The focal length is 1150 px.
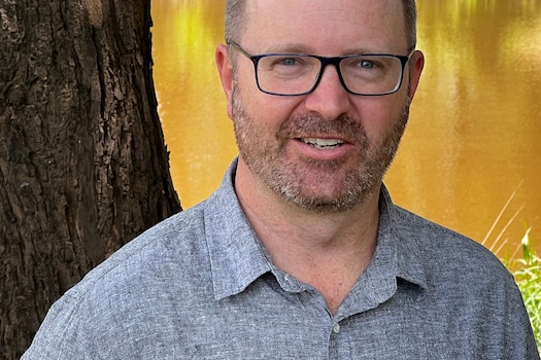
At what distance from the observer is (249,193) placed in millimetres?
1561

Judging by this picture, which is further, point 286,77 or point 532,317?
point 532,317

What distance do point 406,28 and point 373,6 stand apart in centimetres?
9

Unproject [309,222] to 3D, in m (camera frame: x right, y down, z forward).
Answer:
(0.05, 0.06, 1.51)

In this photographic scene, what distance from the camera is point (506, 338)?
1.57m

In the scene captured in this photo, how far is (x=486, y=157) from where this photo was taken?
23.7 feet

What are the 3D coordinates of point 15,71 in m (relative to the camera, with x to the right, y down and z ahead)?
(-0.52, -0.22, 2.35)

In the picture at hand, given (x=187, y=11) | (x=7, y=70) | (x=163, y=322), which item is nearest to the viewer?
(x=163, y=322)

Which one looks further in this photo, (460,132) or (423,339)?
(460,132)

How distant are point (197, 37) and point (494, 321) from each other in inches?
375

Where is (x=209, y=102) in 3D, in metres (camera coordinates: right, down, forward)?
(-0.45, -0.57, 8.45)

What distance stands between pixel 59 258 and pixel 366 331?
1.14 metres

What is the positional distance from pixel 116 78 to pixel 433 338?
1182mm

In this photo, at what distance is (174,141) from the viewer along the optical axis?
749 cm

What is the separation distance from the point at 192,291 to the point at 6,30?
3.52ft

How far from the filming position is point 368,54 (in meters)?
1.48

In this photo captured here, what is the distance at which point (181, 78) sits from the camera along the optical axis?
30.0 ft

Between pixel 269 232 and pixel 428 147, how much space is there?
599 cm

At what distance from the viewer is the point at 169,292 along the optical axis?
4.76ft

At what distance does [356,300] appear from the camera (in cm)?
148

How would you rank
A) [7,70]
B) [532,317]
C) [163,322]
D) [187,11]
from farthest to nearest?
[187,11], [532,317], [7,70], [163,322]

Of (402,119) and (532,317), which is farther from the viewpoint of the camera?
(532,317)

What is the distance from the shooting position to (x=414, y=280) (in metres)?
1.52
